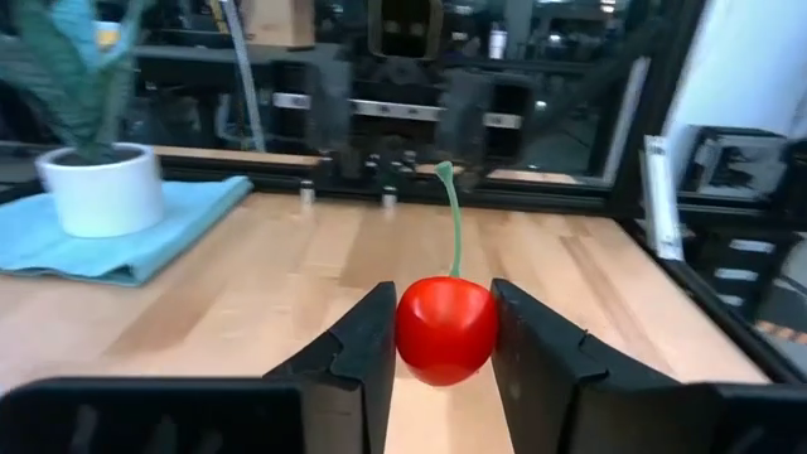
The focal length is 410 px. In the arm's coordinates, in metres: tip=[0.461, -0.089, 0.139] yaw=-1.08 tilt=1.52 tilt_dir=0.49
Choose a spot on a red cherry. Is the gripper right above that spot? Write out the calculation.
Red cherry: at (444, 331)
Where the gripper would land: below the picture
Offset right in the picture ≈ -0.003 m
Offset up in the picture ≈ -0.018 m, after correcting for the viewing angle (in raw pixels, the point is above the landing spot)
Picture right, in the arm's axes = (cos(yaw), sin(yaw)) = (cos(-1.08), sin(-1.08)) = (0.471, -0.882)
Picture up, in the arm's axes = (-sin(yaw), cos(yaw)) = (0.882, 0.471)
Move = offset right × picture right + offset up × picture up = -0.003 × (0.471, -0.882) + (-0.018) × (0.882, 0.471) = (-0.017, -0.006) m
New position = tip + move = (0.461, -0.089) + (-0.017, -0.006) = (0.444, -0.095) m
Distance to move = √((-0.017)² + (-0.006)²) = 0.018 m
Lined up (within 0.02 m)? 0.018 < 0.02, so yes
